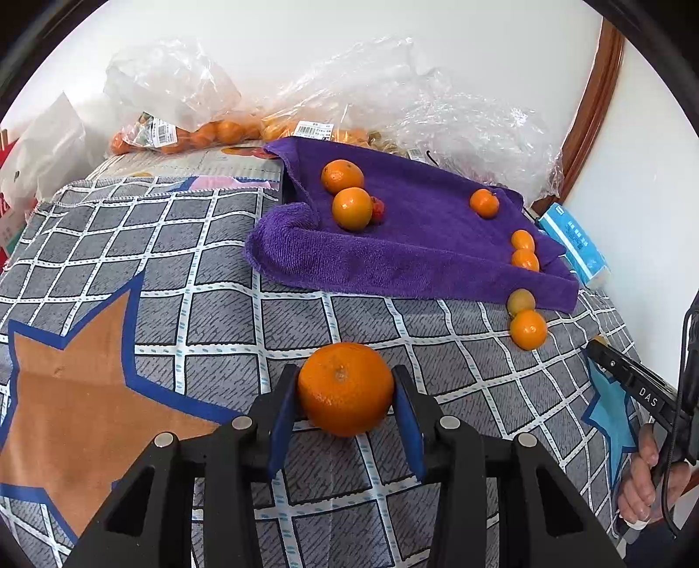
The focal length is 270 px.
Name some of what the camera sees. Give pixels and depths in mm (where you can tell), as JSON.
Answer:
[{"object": "orange star", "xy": [74, 393]}, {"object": "small red fruit", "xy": [377, 209], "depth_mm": 218}]

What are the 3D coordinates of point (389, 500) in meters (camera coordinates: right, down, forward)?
(0.019, 0.083, 0.090)

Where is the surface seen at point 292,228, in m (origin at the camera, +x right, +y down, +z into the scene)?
(-0.028, -0.040, 0.137)

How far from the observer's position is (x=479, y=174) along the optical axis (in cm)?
37.2

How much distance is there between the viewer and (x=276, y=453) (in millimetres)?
68

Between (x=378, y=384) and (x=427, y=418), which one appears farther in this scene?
(x=378, y=384)

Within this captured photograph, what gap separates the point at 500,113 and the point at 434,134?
109 millimetres

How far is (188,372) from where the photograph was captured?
10.8 cm

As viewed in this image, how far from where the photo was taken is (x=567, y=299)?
22.6 centimetres

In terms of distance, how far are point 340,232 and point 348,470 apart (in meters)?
0.165

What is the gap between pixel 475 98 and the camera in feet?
0.894

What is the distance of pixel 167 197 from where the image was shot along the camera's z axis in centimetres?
19.1

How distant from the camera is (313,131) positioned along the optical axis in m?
0.322

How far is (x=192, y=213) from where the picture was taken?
0.604 feet

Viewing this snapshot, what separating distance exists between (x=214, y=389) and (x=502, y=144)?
0.461m

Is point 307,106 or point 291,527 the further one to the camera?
point 307,106

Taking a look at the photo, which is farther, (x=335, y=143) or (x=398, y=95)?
(x=398, y=95)

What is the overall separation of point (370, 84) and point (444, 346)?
38.8 centimetres
